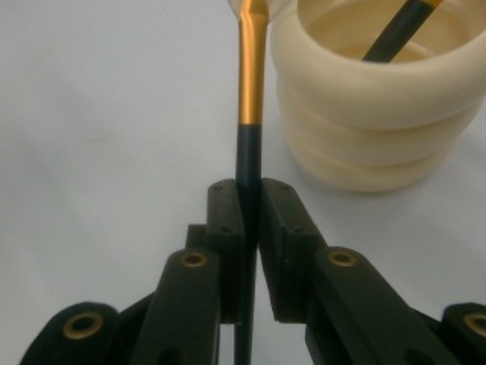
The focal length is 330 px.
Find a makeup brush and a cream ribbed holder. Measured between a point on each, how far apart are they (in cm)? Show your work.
Makeup brush: at (392, 46), depth ≈ 16.4 cm
Cream ribbed holder: at (377, 117), depth ≈ 13.9 cm
Offset across the image ≈ 4.5 cm
Depth offset = 16.4 - 13.9 = 2.5 cm
Distance = sqrt(offset across the image^2 + depth offset^2) = sqrt(4.5^2 + 2.5^2) = 5.1 cm
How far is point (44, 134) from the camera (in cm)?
29.9
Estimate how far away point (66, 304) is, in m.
0.222
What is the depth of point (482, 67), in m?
0.126
